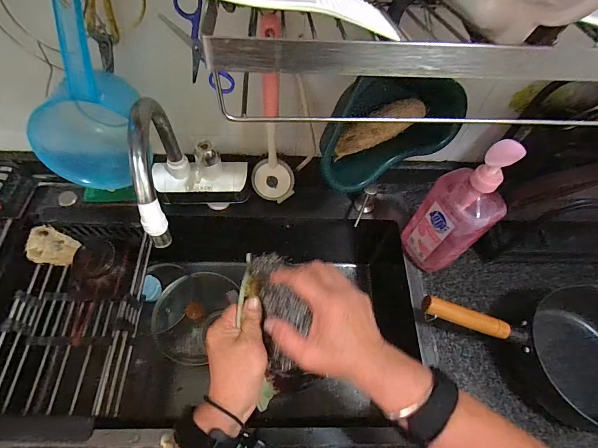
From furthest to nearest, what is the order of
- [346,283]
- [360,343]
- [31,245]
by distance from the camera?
[31,245] → [346,283] → [360,343]

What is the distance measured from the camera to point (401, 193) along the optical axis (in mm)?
704

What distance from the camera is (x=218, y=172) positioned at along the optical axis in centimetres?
58.6

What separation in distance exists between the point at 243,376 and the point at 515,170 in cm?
53.1

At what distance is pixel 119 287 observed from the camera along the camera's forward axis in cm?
64.7

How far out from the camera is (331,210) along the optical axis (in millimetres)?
711

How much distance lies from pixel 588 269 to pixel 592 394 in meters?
0.23

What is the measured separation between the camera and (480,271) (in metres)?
0.61

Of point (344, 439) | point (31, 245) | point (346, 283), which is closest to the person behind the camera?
point (346, 283)

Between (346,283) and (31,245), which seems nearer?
(346,283)

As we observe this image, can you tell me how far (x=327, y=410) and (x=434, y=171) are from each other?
478 mm

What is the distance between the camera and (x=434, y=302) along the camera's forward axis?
18.23 inches

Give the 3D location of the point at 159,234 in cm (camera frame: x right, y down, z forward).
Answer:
(-16.5, 1.3, 39.8)

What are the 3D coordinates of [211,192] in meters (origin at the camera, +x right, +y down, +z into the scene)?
(-0.151, -0.054, 0.590)

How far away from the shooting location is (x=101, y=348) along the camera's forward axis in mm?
595

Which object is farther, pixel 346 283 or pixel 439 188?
pixel 439 188

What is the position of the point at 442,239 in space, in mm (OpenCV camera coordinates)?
(219, 25, 518)

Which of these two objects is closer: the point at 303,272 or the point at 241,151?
the point at 303,272

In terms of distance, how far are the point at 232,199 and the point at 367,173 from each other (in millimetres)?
244

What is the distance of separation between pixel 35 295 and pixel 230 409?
525 mm

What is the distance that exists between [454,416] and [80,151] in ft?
1.73

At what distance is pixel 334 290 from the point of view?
31.1cm

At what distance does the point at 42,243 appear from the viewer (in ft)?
1.90
